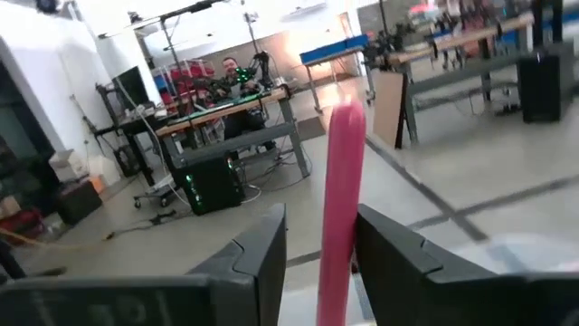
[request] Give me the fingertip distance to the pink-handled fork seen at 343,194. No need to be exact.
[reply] roughly 2 cm
